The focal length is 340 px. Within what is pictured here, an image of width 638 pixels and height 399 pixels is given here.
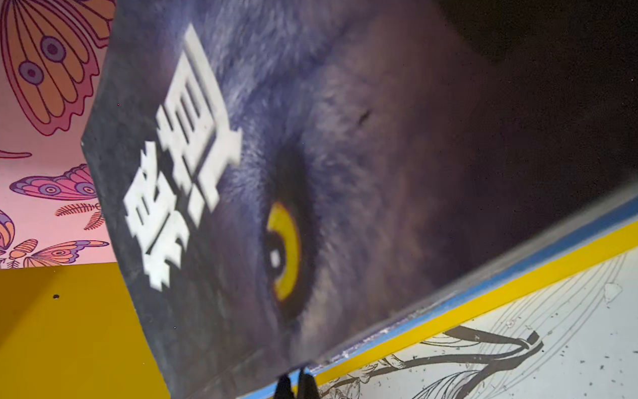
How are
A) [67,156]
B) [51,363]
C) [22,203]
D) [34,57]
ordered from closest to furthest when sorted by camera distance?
1. [34,57]
2. [51,363]
3. [67,156]
4. [22,203]

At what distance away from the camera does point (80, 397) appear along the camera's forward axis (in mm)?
328

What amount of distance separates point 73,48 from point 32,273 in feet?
0.779

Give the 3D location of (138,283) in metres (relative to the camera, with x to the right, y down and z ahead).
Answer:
(-0.094, 0.041, 0.169)

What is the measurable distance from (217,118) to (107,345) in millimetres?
375

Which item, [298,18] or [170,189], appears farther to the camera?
[170,189]

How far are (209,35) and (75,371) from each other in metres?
0.388

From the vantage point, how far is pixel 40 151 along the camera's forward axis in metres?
0.387

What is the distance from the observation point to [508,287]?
0.243 metres

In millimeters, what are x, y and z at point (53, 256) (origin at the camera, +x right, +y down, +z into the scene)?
(-488, 98, 586)

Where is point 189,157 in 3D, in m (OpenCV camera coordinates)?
(-0.048, -0.014, 0.121)

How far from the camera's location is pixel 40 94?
32.7 centimetres

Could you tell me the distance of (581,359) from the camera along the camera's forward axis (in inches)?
8.74

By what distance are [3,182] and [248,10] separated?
501 millimetres

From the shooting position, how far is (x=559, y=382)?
0.755 feet

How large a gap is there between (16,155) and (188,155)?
16.06 inches

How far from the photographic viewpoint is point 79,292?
1.232 feet

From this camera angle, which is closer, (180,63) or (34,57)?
(180,63)

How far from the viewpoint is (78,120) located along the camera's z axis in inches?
14.45

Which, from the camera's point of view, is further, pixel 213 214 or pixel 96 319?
pixel 96 319

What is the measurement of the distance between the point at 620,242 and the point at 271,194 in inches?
8.30

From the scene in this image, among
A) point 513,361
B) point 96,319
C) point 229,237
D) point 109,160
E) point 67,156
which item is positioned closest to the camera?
point 229,237

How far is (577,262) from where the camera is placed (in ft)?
0.711
